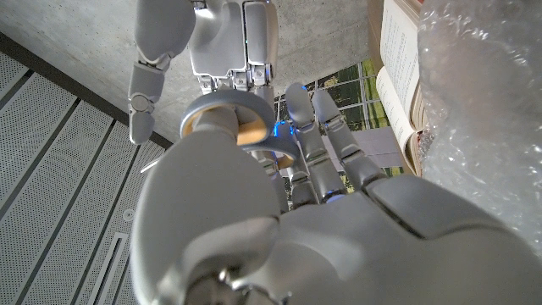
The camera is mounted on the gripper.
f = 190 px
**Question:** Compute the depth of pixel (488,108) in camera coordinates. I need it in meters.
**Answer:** 0.119m

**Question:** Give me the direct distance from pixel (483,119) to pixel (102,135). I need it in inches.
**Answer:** 63.4in

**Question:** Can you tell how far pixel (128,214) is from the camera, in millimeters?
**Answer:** 1274mm

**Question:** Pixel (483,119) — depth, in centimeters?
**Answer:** 12.1cm

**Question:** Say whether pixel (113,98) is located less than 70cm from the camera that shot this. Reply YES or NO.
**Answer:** NO

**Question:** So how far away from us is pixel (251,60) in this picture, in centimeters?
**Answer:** 18.3cm

